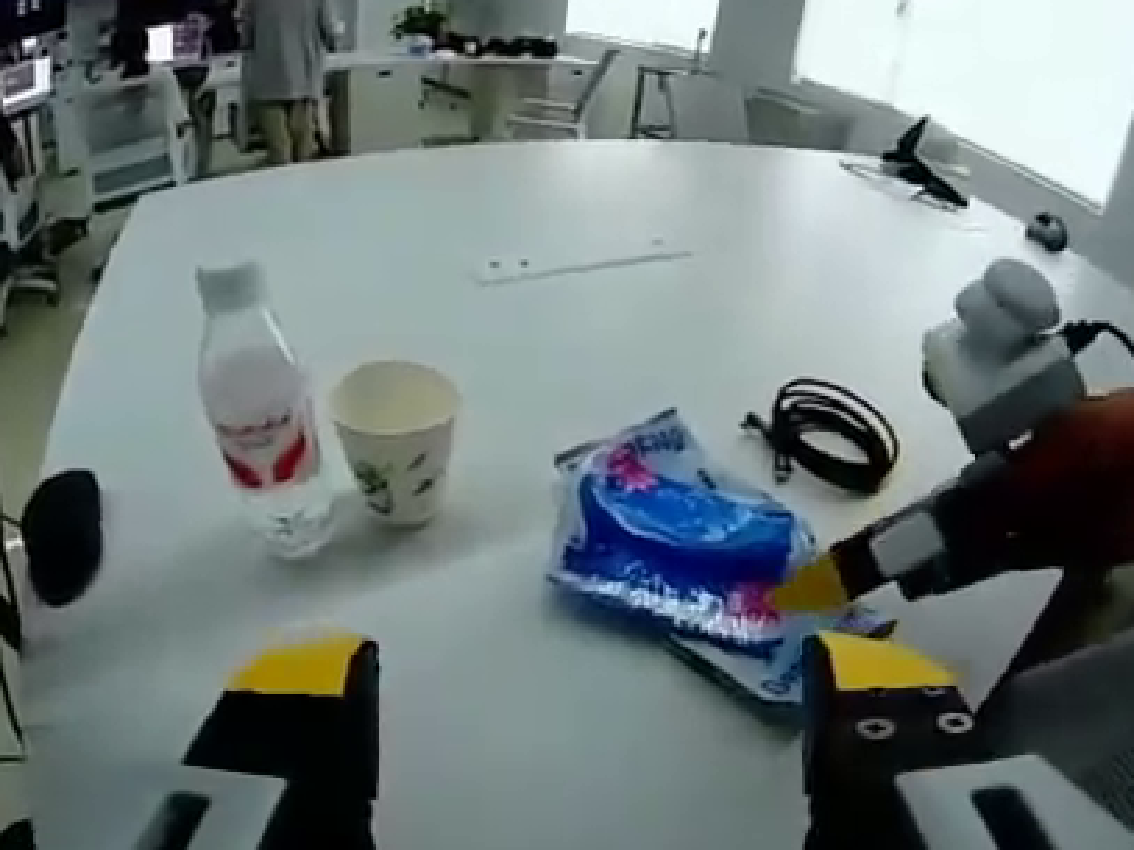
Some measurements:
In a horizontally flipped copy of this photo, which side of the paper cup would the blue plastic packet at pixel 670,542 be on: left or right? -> left
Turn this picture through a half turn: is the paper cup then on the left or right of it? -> right
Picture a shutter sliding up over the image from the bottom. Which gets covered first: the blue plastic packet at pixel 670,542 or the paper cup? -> the blue plastic packet
